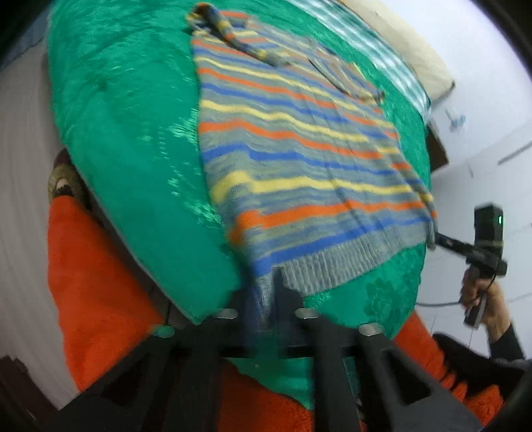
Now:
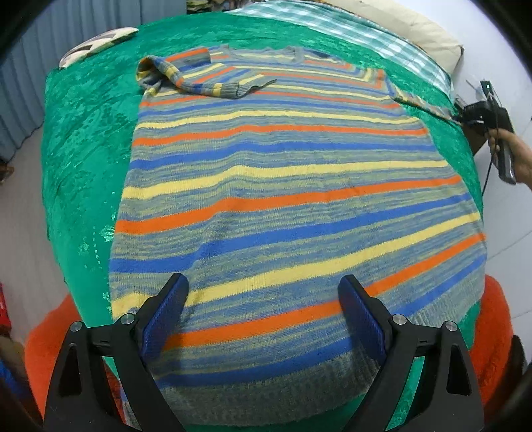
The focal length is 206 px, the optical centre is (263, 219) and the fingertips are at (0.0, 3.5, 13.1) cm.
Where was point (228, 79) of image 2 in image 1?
[266, 49]
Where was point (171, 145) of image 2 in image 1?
[233, 82]
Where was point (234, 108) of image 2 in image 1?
[274, 73]
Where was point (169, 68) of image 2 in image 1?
[223, 21]
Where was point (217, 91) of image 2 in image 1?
[262, 56]
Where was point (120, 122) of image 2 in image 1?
[173, 49]
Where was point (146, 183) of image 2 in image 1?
[220, 102]
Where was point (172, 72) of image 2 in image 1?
[224, 26]
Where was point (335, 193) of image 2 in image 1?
[342, 150]
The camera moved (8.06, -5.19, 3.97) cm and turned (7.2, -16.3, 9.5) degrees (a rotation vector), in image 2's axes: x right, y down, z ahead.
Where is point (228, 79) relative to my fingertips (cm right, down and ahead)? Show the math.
Same point in image 1: (266, 49)
Lens distortion: large, but it mostly cancels out here
Corrected for the turn = (266, 49) rotated by (-7.2, 16.3, -9.5) degrees = (298, 82)
Disparity in x = 298 - 228 = 70 px
Pixels from centre = 298 - 263 = 35 px
Depth = (focal length * move right - pixels from centre * move ahead) / disparity = (206 * 8.06 - 35 * 3.97) / 70 = (1660.36 - 138.95) / 70 = 1521.41 / 70 = 21.7 cm
Right of the camera: about -4.5 cm
Down from the camera: about -18.0 cm
Offset = (right, down, depth) - fingertips = (-4.5, -18.0, 21.7) - (0.0, 3.5, 13.1) = (-4.5, -21.5, 8.6) cm
Is that point where the fingertips would close? no
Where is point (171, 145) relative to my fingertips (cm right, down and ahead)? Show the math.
Same point in image 1: (233, 82)
Lens distortion: large, but it mostly cancels out here
Corrected for the turn = (233, 82) rotated by (-7.2, 16.3, -9.5) degrees = (273, 120)
Disparity in x = 273 - 171 = 102 px
Pixels from centre = 273 - 263 = 10 px
Depth = (focal length * move right - pixels from centre * move ahead) / disparity = (206 * 8.06 - 10 * 3.97) / 102 = (1660.36 - 39.7) / 102 = 1620.66 / 102 = 15.9 cm
Right of the camera: about -8.0 cm
Down from the camera: about -6.6 cm
Offset = (right, down, depth) - fingertips = (-8.0, -6.6, 15.9) - (0.0, 3.5, 13.1) = (-8.0, -10.1, 2.8) cm
Is that point where the fingertips would close? no
